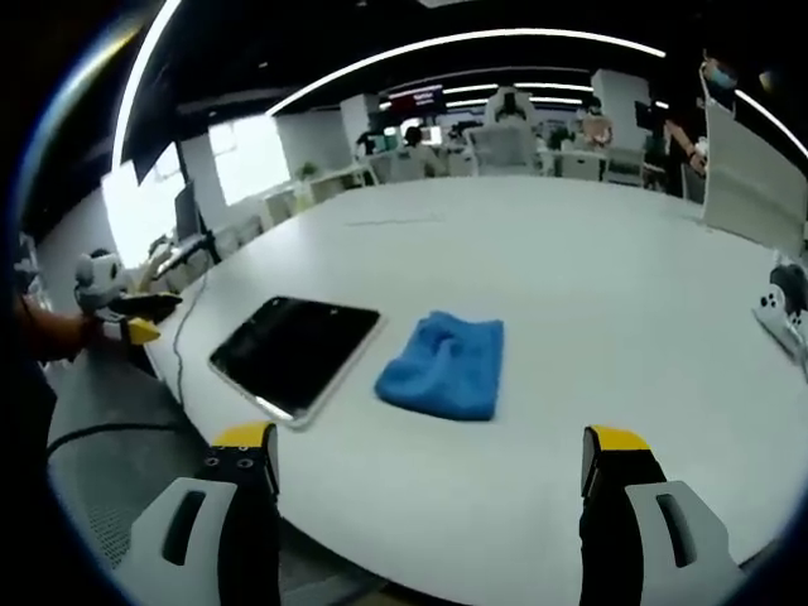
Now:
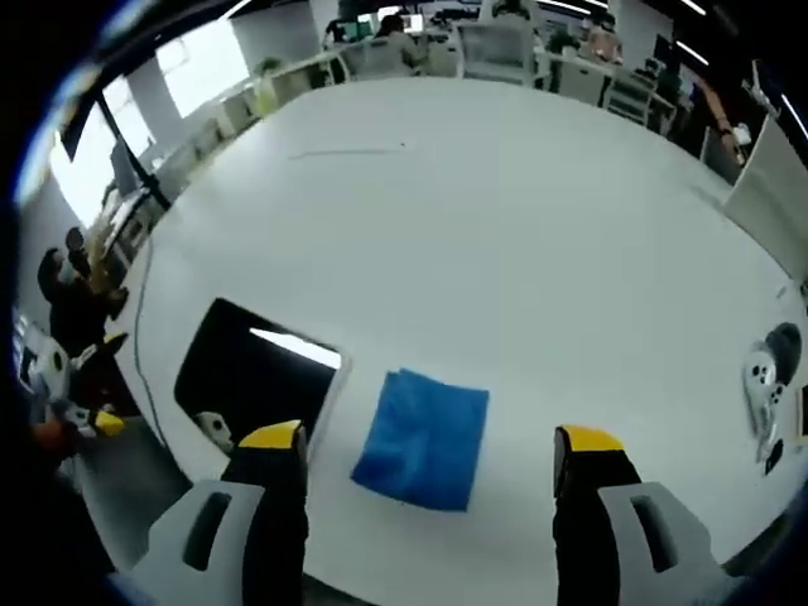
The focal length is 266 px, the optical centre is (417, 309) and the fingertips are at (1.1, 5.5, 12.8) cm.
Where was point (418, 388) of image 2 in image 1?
[445, 320]
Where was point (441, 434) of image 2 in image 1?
[464, 352]
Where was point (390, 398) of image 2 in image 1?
[420, 327]
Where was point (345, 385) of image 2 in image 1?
[379, 335]
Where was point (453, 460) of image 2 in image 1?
[477, 370]
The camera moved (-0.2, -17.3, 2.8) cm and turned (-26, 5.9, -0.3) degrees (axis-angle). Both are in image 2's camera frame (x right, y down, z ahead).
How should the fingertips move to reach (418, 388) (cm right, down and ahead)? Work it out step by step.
In image 1: (445, 320)
Lens distortion: small
Corrected for the turn = (445, 320) rotated by (26, -5.9, 0.3) degrees = (419, 193)
Parallax in y = 193 - 388 = -195 px
Pixels from centre = 193 - 309 = -116 px
Depth = (focal length * move down - pixels from centre * move ahead) / parallax = (266 * (-17.3) - (-116) * 2.8) / (-195) = (-4601.8 - (-324.8)) / (-195) = -4277 / (-195) = 21.9 cm
Right of the camera ~ 0.1 cm
Down from the camera ~ 6.7 cm
From the fingertips = (right, down, depth) - fingertips = (0.1, 6.7, 21.9) - (1.1, 5.5, 12.8) = (-1.0, 1.2, 9.1) cm
Between the fingers? no
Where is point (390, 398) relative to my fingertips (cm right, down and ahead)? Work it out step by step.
In image 1: (420, 327)
Lens distortion: small
Corrected for the turn = (420, 327) rotated by (26, -5.9, 0.3) degrees = (391, 200)
Parallax in y = 200 - 398 = -198 px
Pixels from centre = 200 - 309 = -109 px
Depth = (focal length * move down - pixels from centre * move ahead) / parallax = (266 * (-17.3) - (-109) * 2.8) / (-198) = (-4601.8 - (-305.2)) / (-198) = -4296.6 / (-198) = 21.7 cm
Right of the camera ~ -2.2 cm
Down from the camera ~ 7.6 cm
From the fingertips = (right, down, depth) - fingertips = (-2.2, 7.6, 21.7) - (1.1, 5.5, 12.8) = (-3.3, 2.1, 8.9) cm
Between the fingers? no
